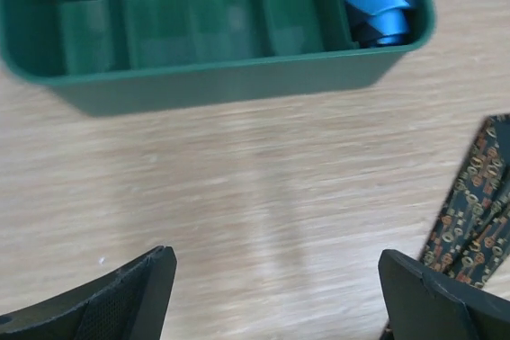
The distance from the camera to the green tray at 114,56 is 310 mm.
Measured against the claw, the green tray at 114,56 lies left.
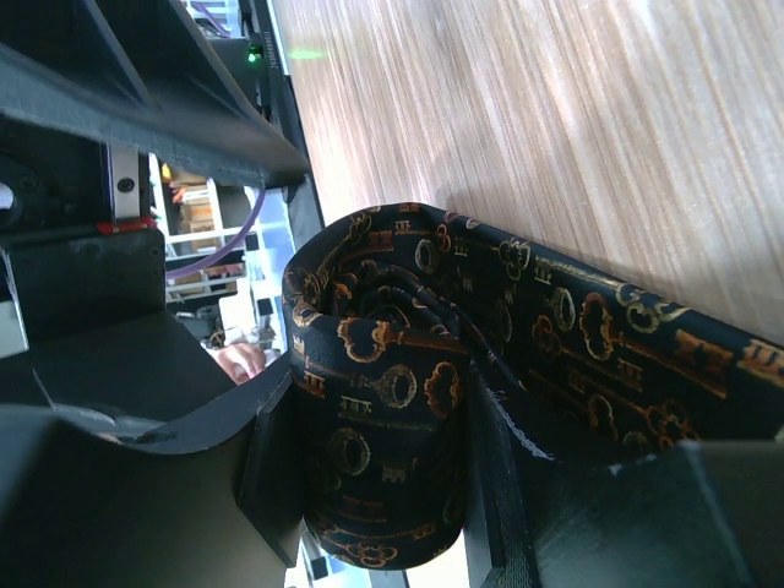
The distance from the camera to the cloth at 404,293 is 144 mm.
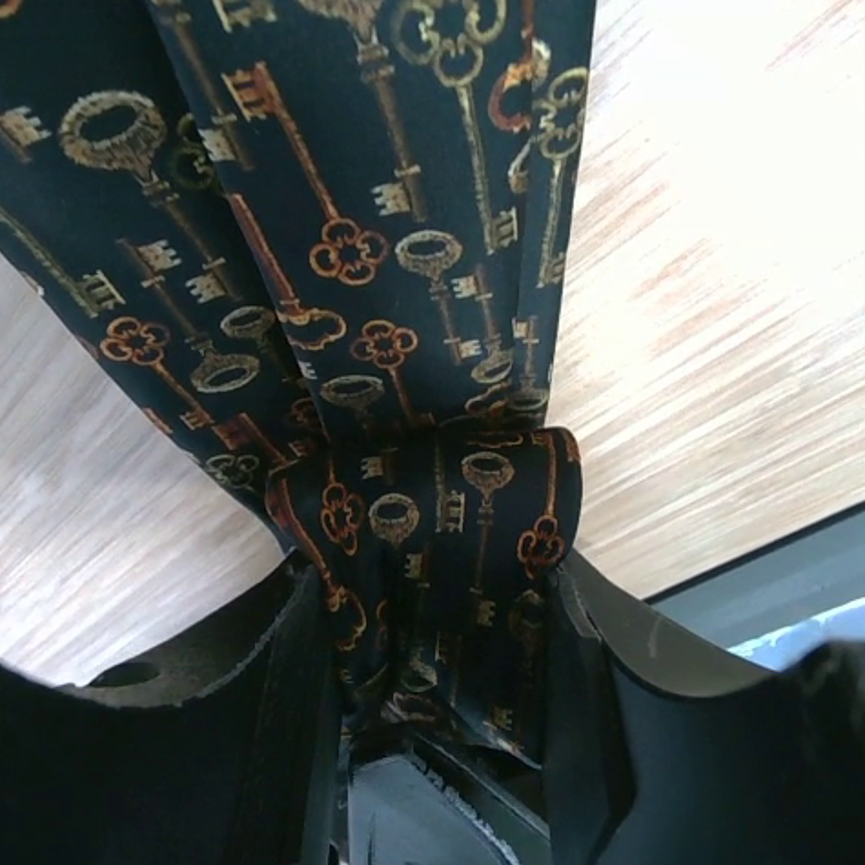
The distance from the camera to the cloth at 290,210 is 80 mm.
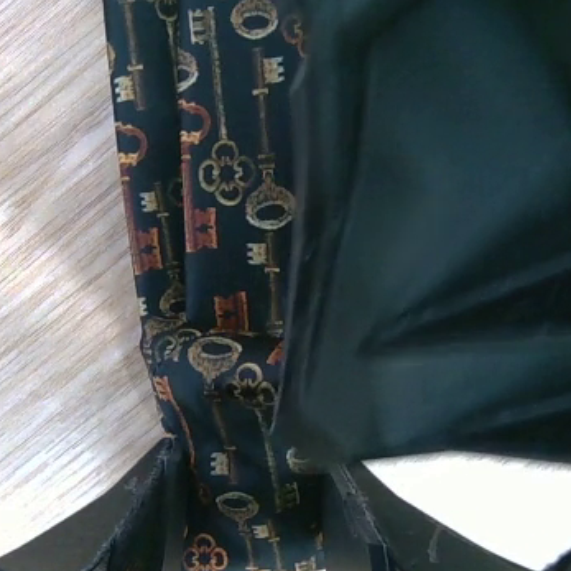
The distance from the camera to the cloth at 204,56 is 126 mm.
